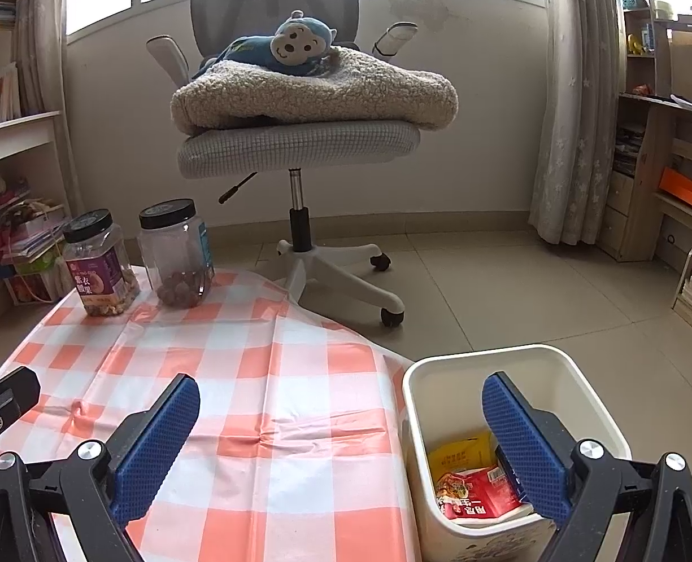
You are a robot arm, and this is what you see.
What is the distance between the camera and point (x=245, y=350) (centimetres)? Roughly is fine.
approx. 42 centimetres
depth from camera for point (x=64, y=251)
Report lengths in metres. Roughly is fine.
approx. 0.43 metres
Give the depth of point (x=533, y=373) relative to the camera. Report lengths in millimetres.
approx. 394 millimetres
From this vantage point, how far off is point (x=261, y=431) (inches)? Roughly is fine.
approx. 12 inches
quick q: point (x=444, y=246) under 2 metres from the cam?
yes
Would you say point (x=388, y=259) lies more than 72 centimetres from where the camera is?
yes
